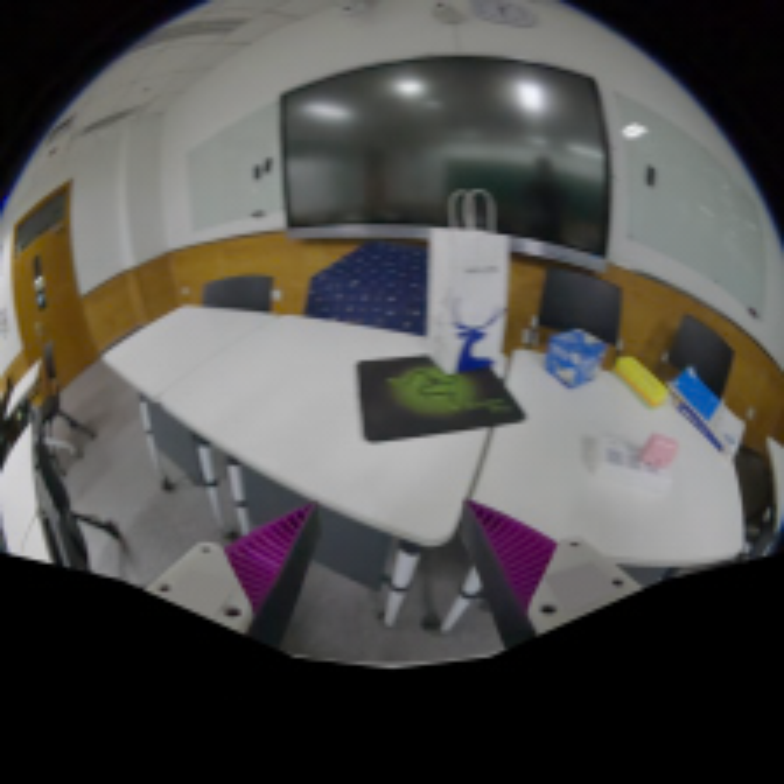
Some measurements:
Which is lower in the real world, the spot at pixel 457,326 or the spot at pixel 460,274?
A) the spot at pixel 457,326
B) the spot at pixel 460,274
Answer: A
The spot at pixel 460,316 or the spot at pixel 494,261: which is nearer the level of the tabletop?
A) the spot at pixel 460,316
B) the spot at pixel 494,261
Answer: A
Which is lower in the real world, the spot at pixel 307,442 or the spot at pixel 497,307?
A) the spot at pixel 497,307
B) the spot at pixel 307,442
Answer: B
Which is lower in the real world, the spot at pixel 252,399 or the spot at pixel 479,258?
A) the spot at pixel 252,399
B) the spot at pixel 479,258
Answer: A
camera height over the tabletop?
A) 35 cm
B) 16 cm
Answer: A
